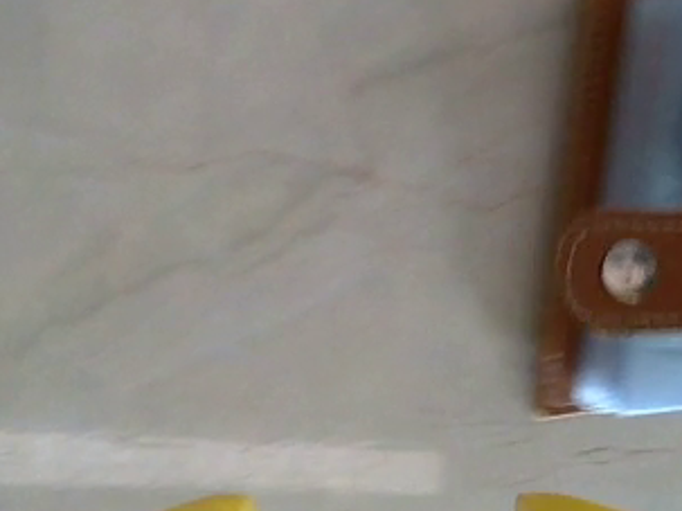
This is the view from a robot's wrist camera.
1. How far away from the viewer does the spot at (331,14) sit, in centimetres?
17.4 centimetres
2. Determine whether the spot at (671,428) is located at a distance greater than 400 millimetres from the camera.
no
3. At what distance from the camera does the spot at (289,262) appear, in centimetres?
18.3 centimetres
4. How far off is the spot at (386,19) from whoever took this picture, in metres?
0.178 metres
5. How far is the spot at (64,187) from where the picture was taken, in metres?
0.162 metres
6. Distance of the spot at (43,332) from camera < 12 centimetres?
no
